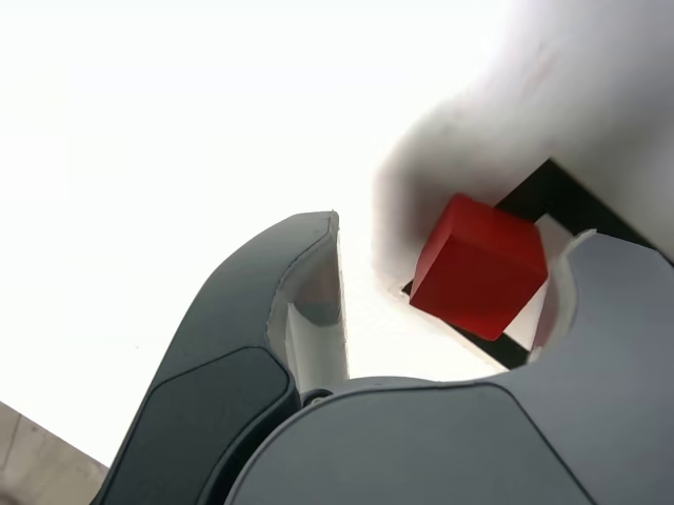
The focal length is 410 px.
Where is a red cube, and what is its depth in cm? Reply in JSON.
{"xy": [480, 265], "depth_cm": 15.7}
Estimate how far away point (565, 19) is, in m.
0.142
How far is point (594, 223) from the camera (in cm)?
17.6
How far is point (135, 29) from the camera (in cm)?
18.7
